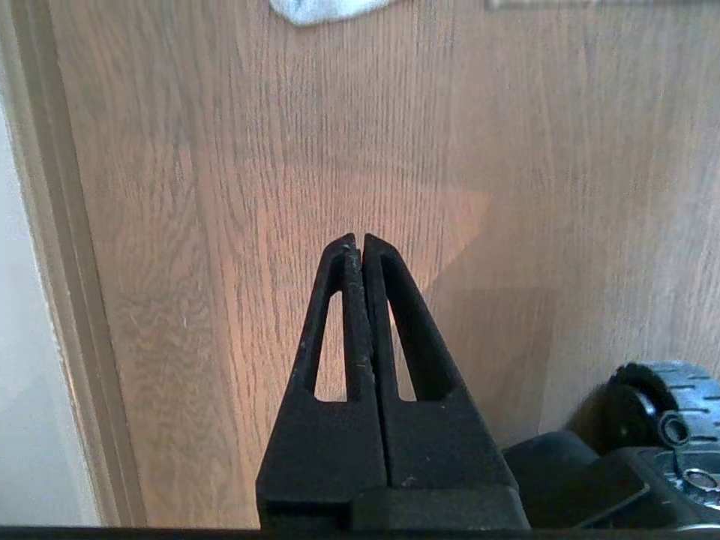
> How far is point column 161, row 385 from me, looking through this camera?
Around 55.1 cm.
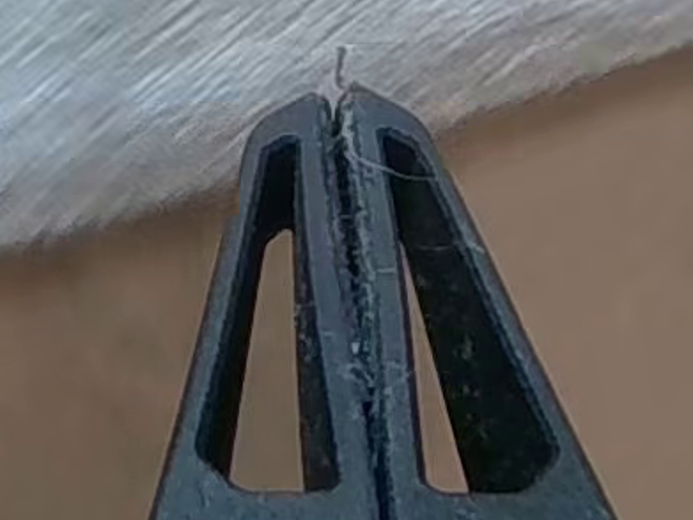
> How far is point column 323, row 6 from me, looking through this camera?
Around 40.3 cm.
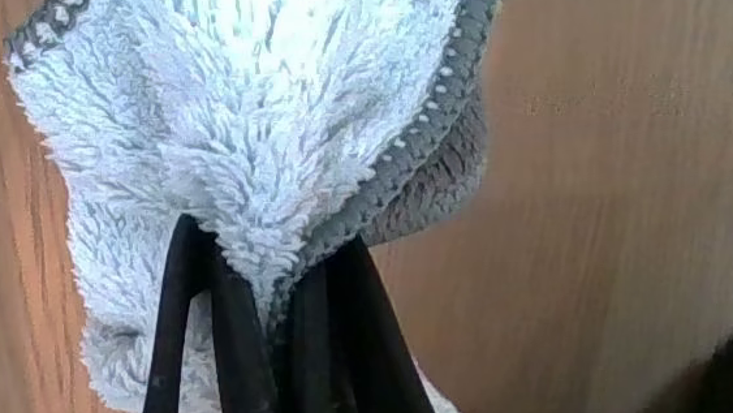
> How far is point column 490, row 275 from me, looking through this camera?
Around 54.4 cm.
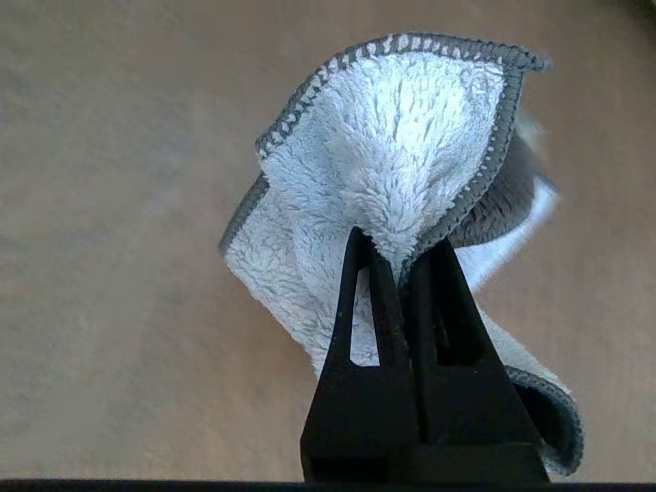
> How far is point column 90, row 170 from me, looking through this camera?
Around 20.5 cm.
